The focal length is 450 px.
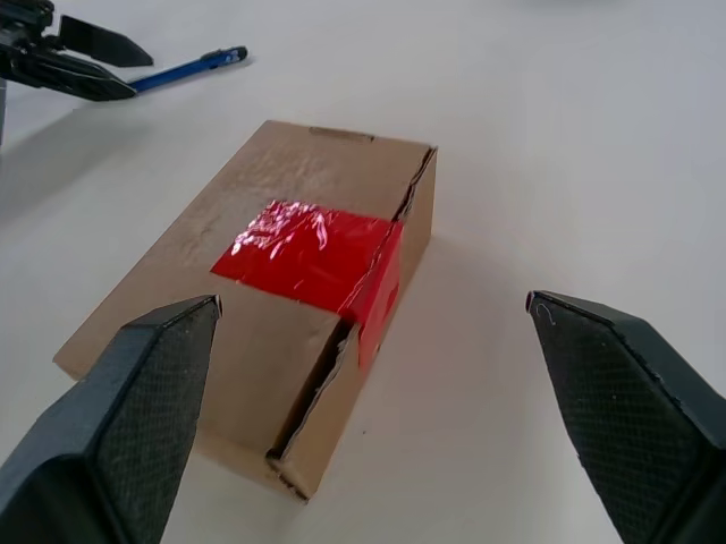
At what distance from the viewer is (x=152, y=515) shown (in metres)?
0.068

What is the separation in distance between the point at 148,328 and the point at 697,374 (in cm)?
8.5

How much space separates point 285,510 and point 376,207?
0.392 feet

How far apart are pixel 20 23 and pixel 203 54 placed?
0.474 feet

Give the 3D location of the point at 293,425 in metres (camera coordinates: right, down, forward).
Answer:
(-0.018, 0.044, 0.129)

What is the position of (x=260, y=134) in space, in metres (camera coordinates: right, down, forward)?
(-0.048, -0.070, 0.226)

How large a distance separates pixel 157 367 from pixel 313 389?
0.074 m

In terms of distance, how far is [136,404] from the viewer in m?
0.063

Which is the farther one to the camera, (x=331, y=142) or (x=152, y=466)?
(x=331, y=142)

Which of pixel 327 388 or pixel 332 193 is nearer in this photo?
pixel 327 388

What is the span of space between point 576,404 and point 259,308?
0.107 m

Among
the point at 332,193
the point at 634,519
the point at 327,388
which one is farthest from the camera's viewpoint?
the point at 332,193

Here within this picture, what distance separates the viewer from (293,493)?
0.497ft

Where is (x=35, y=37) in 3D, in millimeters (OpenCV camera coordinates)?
(-244, -181, 339)

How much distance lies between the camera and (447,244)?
23.8cm

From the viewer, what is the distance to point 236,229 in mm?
185

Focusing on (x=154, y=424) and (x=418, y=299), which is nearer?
(x=154, y=424)

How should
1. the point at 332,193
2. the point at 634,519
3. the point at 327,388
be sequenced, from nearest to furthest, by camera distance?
1. the point at 634,519
2. the point at 327,388
3. the point at 332,193

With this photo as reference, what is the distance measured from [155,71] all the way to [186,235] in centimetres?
31.4

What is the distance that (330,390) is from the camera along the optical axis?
14.1cm

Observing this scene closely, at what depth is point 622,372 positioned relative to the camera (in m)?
0.069

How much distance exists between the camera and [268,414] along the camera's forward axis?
5.15 inches

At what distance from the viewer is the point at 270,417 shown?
13.0 cm
